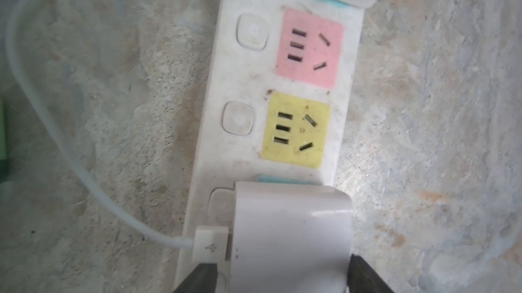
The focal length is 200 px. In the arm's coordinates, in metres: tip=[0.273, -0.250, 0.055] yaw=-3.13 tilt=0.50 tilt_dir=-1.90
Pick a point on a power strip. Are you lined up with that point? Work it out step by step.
Power strip: at (258, 87)
Spot straight below the gripper: (283, 262)
Gap right in the picture ≈ -0.011 m
Gap up in the picture ≈ 0.078 m
Picture right, in the arm's axes = (cos(yaw), sin(yaw)) = (cos(-3.13), sin(-3.13)) = (-1.000, -0.012)
Picture up, in the arm's axes = (-sin(yaw), cos(yaw)) = (0.012, -1.000)
Move = gap right · picture right + gap up · picture up = -0.011 · (-1.000, -0.012) + 0.078 · (0.012, -1.000) = (0.012, -0.078) m
Target = tip + move = (0.273, -0.250) + (0.012, -0.078) = (0.285, -0.328) m
Length of the move = √(0.012² + (-0.078)²) = 0.079 m
Lined up (within 0.02 m)? 0.079 ≥ 0.02, so no
